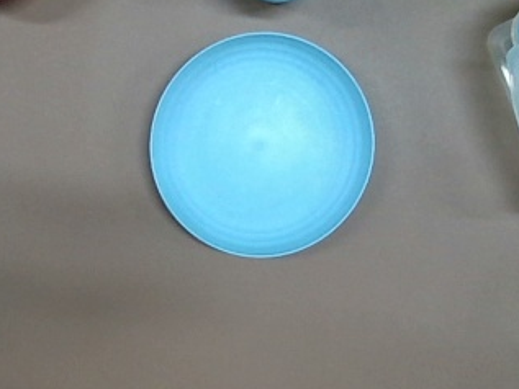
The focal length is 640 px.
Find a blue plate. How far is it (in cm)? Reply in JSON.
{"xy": [262, 144], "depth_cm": 58.2}
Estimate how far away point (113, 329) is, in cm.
61.2
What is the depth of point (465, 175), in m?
0.59
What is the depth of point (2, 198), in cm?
59.1
